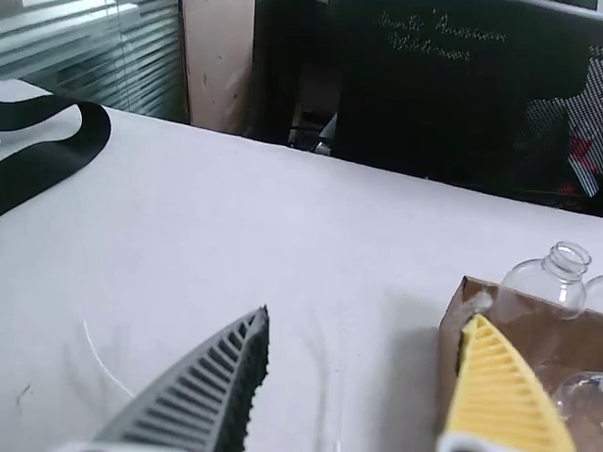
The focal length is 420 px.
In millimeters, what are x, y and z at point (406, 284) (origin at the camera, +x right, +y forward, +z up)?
(81, 328, -43)

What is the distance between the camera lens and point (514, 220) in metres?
0.402

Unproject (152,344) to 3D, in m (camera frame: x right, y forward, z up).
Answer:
(-0.094, 0.270, -0.073)

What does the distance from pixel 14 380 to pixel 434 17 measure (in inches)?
20.08

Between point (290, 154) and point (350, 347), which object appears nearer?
point (350, 347)

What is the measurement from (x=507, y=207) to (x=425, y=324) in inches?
7.35

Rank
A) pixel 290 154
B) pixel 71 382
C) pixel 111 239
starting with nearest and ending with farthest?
pixel 71 382 < pixel 111 239 < pixel 290 154

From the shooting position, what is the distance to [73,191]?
0.382 m

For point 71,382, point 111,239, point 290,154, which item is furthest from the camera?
point 290,154

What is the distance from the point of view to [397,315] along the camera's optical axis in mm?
303

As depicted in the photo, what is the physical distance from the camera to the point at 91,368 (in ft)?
0.831

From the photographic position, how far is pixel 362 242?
360 mm

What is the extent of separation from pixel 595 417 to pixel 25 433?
32.0 cm

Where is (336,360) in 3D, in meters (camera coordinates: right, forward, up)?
(0.023, 0.270, -0.083)

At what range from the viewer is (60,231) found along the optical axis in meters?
0.342

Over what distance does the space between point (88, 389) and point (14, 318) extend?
7.7 centimetres

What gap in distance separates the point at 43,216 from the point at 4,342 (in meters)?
0.126

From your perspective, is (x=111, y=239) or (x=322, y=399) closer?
(x=322, y=399)

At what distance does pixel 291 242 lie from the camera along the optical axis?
35.4cm

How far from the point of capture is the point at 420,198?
0.417m

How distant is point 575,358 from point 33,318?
1.165 feet

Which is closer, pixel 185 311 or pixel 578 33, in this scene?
pixel 185 311

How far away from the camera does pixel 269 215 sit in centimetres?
37.9
